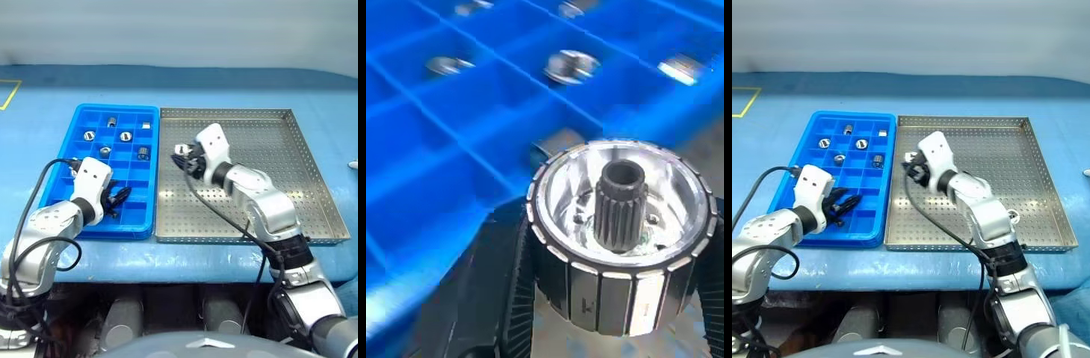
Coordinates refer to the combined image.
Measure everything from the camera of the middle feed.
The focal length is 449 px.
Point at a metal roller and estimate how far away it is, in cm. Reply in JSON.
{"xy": [620, 237], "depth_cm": 8.0}
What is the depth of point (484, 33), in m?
0.306
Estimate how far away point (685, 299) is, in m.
0.084
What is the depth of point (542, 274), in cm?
8.3
